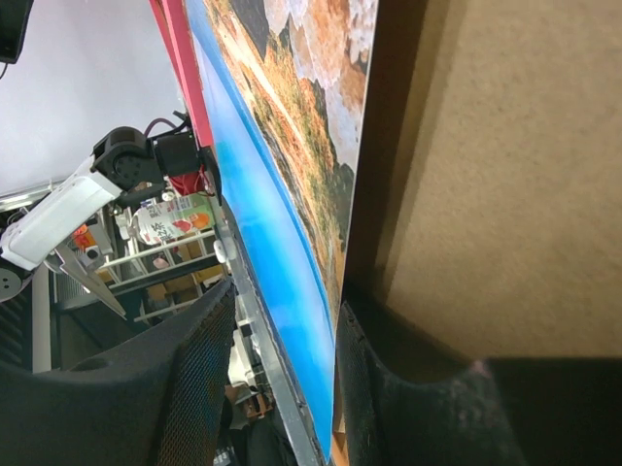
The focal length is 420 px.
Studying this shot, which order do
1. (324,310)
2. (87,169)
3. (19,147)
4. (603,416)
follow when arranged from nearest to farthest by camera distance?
(603,416), (324,310), (87,169), (19,147)

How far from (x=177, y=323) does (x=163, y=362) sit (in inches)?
1.00

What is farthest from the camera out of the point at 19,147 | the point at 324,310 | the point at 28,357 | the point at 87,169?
the point at 28,357

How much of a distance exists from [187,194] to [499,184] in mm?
1069

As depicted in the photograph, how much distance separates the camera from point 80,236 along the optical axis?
3.445 feet

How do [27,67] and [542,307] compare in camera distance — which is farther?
[27,67]

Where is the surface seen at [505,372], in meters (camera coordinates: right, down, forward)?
(0.016, 0.011, 0.034)

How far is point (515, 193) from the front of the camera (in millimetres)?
63

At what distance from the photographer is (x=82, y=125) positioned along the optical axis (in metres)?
0.868

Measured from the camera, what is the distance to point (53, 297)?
4.467 meters

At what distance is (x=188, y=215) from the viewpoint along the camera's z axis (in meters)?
1.004

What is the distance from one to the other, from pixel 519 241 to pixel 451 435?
3.5 centimetres

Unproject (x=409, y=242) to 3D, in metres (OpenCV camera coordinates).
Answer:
(0.023, 0.002, 0.099)

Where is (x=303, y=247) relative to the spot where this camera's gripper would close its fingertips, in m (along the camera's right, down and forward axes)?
(0.006, -0.012, 0.039)

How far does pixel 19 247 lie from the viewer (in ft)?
1.969

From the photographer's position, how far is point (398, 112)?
8.6cm

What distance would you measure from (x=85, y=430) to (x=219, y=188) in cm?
54.5

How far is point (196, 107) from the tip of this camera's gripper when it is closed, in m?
0.315

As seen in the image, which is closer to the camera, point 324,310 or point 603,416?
point 603,416

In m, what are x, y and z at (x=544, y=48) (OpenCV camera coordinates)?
(0.028, -0.022, 0.050)

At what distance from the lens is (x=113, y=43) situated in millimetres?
770

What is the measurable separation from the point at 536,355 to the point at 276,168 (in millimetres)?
144

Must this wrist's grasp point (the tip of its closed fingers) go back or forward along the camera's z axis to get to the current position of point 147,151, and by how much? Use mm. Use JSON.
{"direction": "forward", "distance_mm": 446}

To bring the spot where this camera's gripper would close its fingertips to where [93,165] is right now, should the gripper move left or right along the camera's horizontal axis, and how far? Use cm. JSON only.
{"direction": "left", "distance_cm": 29.2}

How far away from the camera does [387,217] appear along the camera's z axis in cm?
10.6

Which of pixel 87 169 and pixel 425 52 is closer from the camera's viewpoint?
pixel 425 52

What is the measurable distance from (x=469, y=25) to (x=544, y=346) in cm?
5.0
